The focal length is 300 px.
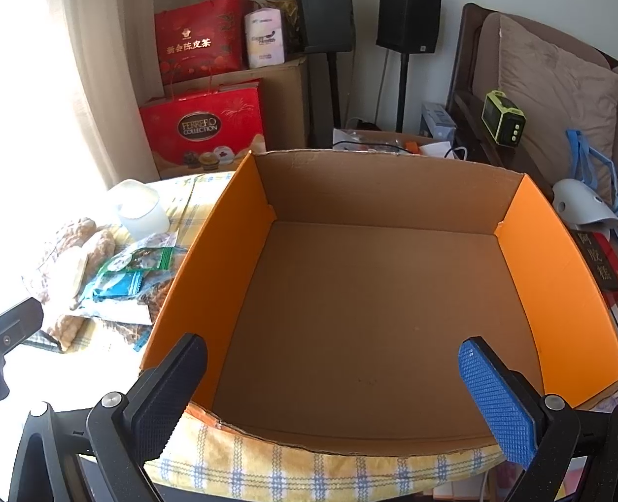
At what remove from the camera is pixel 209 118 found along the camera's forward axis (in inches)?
25.61

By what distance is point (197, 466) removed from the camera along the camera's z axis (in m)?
0.172

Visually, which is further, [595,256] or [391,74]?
[391,74]

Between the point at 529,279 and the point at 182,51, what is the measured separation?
0.822m

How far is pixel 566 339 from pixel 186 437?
0.997ft

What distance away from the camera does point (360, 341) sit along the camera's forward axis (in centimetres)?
24.3

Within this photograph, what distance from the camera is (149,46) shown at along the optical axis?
0.559 meters

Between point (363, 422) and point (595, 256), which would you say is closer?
point (363, 422)

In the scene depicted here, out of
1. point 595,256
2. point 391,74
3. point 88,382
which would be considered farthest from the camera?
point 391,74

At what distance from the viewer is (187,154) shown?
719mm

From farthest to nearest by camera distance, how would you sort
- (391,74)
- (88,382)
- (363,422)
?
(391,74) > (88,382) > (363,422)

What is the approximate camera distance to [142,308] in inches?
8.97

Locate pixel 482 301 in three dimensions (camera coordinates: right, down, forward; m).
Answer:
(0.167, 0.050, 0.256)

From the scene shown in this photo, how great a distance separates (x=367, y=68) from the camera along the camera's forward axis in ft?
2.953

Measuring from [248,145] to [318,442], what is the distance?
67.7 centimetres

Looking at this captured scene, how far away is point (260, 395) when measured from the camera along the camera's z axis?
21.4 centimetres

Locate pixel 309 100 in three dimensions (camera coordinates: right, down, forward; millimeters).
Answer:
(-7, -507, 939)

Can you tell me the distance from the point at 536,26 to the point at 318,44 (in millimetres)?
734

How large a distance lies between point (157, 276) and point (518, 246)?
36.0 centimetres

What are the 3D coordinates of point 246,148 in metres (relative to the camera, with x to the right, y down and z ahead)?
(-0.160, -0.255, 0.717)

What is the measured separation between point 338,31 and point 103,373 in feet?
2.828

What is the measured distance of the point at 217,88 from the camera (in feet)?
2.038
